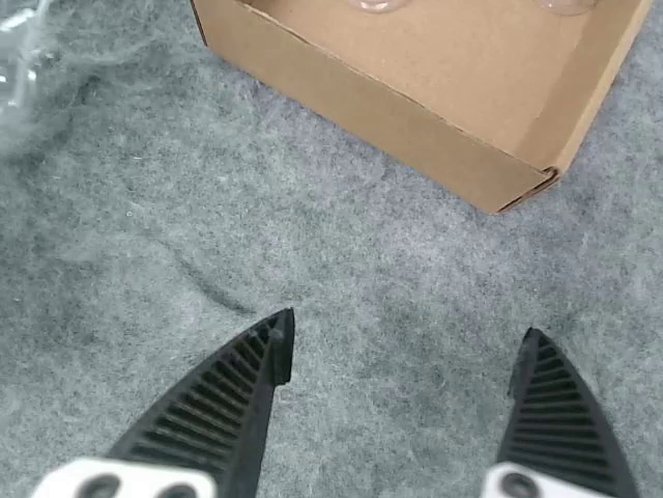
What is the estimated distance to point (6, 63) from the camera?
0.683ft

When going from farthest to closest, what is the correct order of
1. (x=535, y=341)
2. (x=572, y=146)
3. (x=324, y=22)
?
(x=324, y=22), (x=572, y=146), (x=535, y=341)

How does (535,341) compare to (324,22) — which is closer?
(535,341)

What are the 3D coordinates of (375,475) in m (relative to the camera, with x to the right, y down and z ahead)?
(0.014, 0.091, 0.189)

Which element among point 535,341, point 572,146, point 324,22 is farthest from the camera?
point 324,22

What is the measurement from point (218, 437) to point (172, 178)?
0.463 ft

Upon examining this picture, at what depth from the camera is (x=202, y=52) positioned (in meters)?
0.22

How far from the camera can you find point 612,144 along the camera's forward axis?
0.22m

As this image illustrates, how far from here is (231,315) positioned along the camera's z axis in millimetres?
197

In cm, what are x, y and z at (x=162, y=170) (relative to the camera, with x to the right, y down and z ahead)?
(-7.9, -3.5, 20.6)

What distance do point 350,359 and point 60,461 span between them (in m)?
0.12

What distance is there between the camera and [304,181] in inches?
8.23

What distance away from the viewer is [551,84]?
0.727ft

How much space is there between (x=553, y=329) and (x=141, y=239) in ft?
0.59

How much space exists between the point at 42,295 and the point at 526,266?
8.11 inches

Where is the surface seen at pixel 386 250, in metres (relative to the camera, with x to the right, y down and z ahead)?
(0.020, 0.000, 0.206)

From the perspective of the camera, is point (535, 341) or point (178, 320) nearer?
point (535, 341)

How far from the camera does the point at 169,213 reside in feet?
0.67

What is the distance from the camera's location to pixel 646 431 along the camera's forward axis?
0.646ft

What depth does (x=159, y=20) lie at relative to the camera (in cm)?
21.7

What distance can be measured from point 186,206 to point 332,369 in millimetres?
94

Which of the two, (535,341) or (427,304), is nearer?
(535,341)

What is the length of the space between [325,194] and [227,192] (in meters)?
0.04
